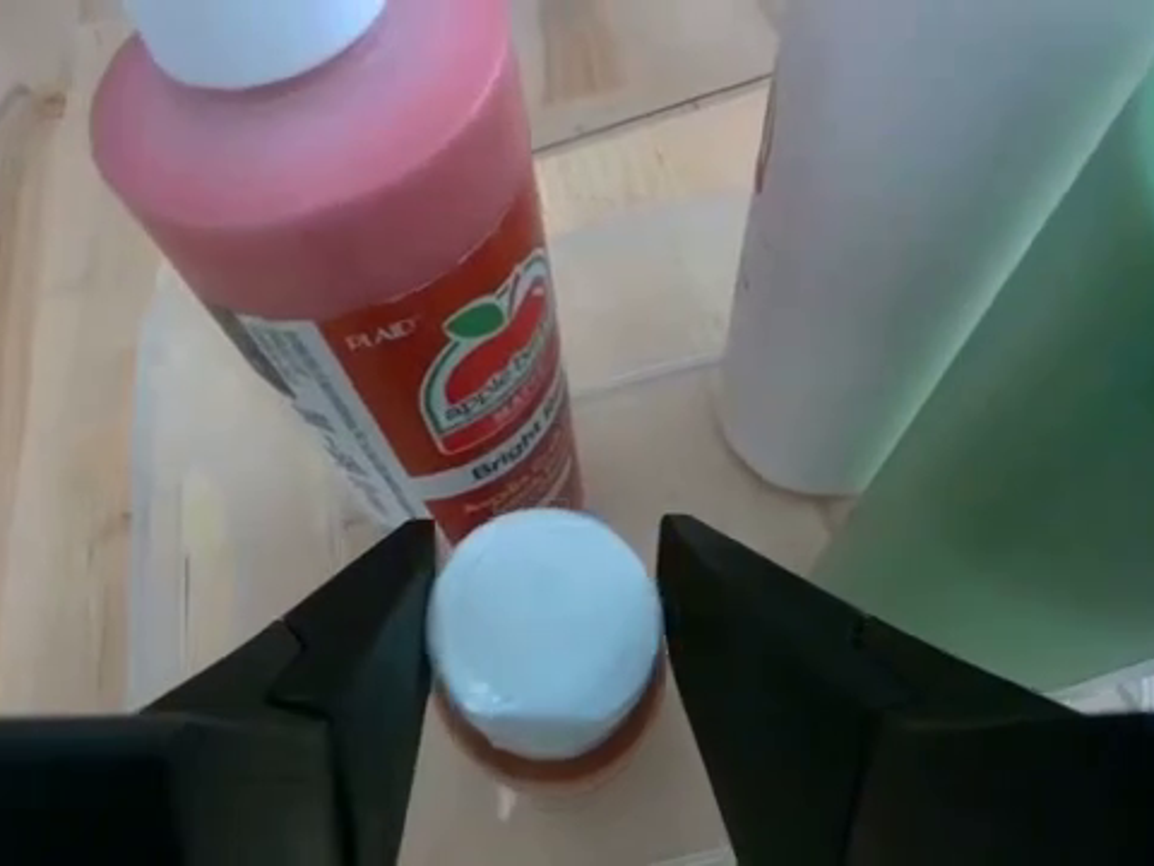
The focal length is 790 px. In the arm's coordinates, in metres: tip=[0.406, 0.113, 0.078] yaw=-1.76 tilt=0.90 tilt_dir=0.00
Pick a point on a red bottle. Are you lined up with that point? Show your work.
Red bottle: pixel (335, 241)
Going straight down, the gripper lands at: (565, 564)
Offset right in the image ≈ -0.016 m
Offset up in the image ≈ 0.018 m
Image right, in the arm's axes = (cos(yaw), sin(yaw)) = (cos(-1.76), sin(-1.76)) = (-0.188, -0.982)
Image up, in the arm's axes = (-sin(yaw), cos(yaw)) = (0.982, -0.188)
Move = offset right · image right + offset up · image up = -0.016 · (-0.188, -0.982) + 0.018 · (0.982, -0.188) = (0.021, 0.012) m
New position = tip + move = (0.406, 0.113) + (0.021, 0.012) = (0.427, 0.125) m
Distance to move = √(0.021² + 0.012²) = 0.024 m
Lined up (within 0.02 m)? 0.024 ≥ 0.02, so no
